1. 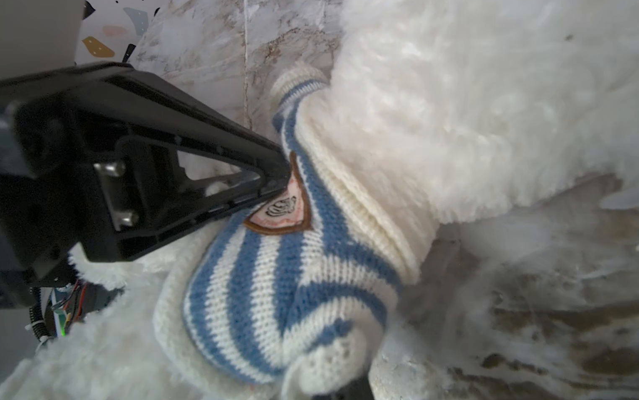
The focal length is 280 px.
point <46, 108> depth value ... 9 cm
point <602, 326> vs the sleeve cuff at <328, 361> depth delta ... 3 cm
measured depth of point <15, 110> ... 8 cm
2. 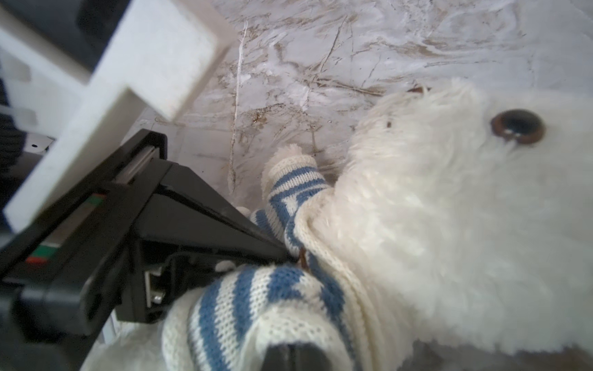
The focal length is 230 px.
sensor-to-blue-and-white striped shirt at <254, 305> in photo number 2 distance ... 9 cm
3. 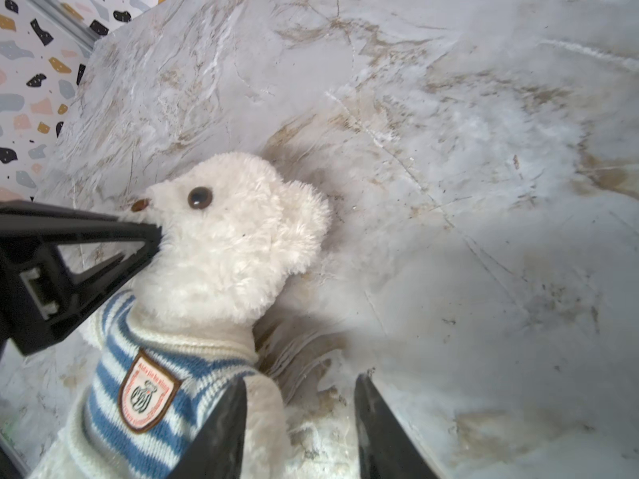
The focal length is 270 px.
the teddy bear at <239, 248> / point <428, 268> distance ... 12 cm
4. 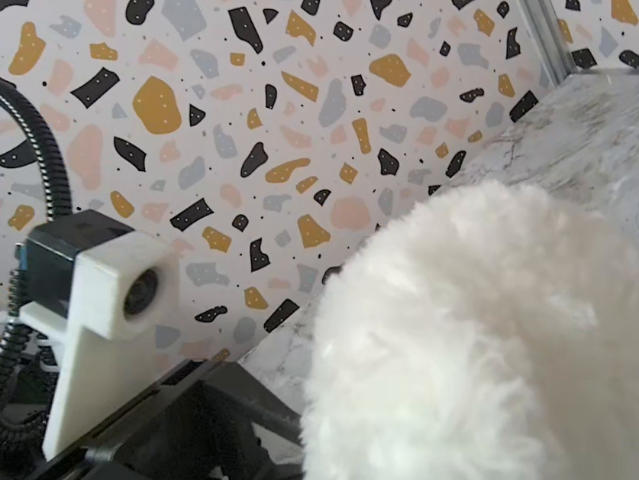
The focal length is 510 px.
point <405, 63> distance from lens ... 75 cm
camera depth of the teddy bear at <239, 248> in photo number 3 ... 17 cm
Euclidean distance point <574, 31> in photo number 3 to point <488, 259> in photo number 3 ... 15 cm
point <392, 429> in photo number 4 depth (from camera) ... 8 cm
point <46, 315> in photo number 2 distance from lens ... 7 cm
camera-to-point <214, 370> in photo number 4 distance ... 26 cm
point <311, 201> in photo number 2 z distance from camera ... 13 cm
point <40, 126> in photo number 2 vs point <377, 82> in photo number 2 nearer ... point <40, 126> in photo number 2
